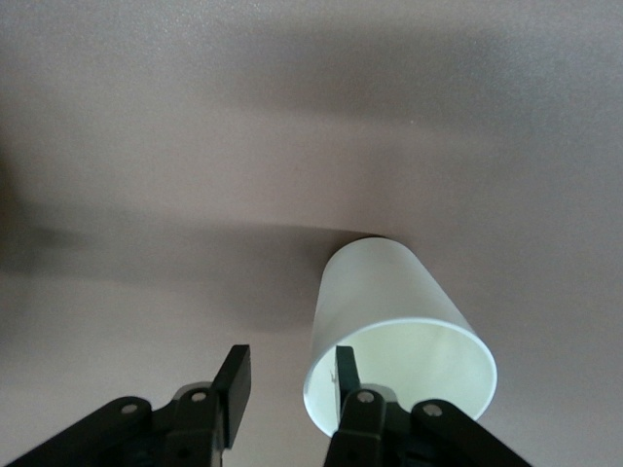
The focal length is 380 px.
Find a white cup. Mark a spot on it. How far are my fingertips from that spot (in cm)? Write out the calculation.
Where the fingertips would meet: at (290, 380), depth ≈ 16.4 cm
White cup: at (382, 306), depth ≈ 13.9 cm
Ahead = object depth − fingertip depth = 13.9 − 16.4 = -2.5 cm
Right of the fingertips ≈ 3.5 cm
Down from the fingertips ≈ -3.7 cm
Straight-line distance = √(ahead² + right² + down²) = √((-2.5)² + 3.5² + (-3.7)²) = 5.7 cm
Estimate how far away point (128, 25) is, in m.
0.16
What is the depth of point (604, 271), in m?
0.22
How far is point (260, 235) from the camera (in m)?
0.21
